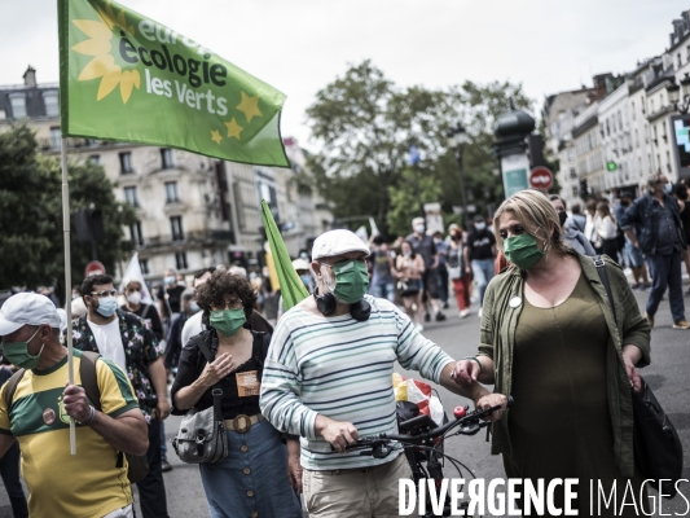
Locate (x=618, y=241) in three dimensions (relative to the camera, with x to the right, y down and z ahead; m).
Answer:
(5.29, -0.34, 19.26)

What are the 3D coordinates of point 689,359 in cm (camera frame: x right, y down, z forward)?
(356, 104, 1028)

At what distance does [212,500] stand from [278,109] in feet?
8.18

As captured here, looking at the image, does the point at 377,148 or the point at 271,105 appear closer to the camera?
the point at 271,105

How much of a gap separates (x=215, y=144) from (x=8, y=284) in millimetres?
33781

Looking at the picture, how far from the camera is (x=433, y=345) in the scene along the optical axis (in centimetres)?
428

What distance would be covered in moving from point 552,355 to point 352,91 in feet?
190

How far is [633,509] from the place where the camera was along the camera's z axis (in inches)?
159

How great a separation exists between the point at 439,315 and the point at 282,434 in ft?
49.1

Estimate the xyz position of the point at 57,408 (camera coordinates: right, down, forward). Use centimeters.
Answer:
(-129, 67, 446)

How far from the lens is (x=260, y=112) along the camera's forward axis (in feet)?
20.6

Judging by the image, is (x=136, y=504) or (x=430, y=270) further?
(x=430, y=270)

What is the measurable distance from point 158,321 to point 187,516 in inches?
143

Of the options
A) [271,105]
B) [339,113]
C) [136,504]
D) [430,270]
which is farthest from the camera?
[339,113]

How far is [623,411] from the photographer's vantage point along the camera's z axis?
13.2 feet

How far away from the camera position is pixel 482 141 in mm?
67294

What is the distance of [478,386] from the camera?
4077 millimetres

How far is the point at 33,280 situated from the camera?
38149 millimetres

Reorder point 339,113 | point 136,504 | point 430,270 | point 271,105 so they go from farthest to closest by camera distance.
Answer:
point 339,113 → point 430,270 → point 136,504 → point 271,105

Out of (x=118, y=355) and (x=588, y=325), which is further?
(x=118, y=355)

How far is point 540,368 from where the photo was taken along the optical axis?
4088 mm

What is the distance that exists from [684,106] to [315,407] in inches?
764

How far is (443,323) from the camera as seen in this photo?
19528 millimetres
